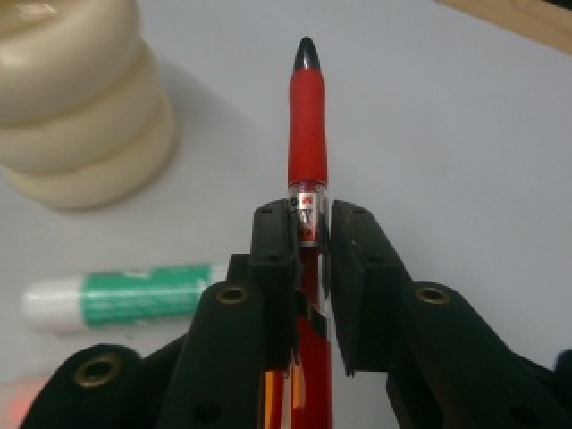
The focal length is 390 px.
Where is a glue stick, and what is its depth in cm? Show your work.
Pixel: (81, 302)
Endpoints: (122, 271), (128, 325)
Apparent size = √((128 - 122)² + (325 - 271)²) = 54 px
True size ≈ 2.3 cm
Depth = focal length · true size / apparent size = 390 · 2.3 / 54 = 16.6 cm
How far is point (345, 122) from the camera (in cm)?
25.0
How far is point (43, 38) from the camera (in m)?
0.148
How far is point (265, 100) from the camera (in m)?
0.266
